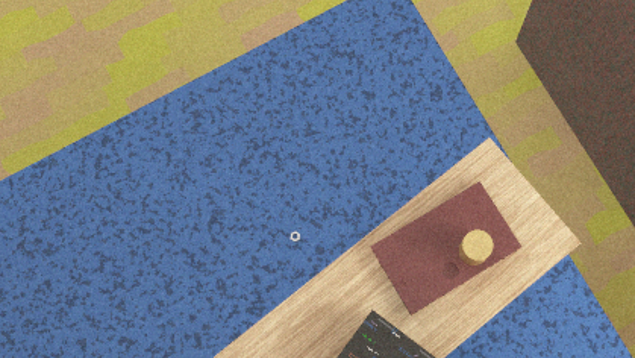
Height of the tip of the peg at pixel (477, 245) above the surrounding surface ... 6 cm
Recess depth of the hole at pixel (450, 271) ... 1 cm
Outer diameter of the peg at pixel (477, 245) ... 4 cm
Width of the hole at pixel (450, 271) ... 2 cm
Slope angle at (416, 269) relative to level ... 0°
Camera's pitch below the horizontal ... 76°
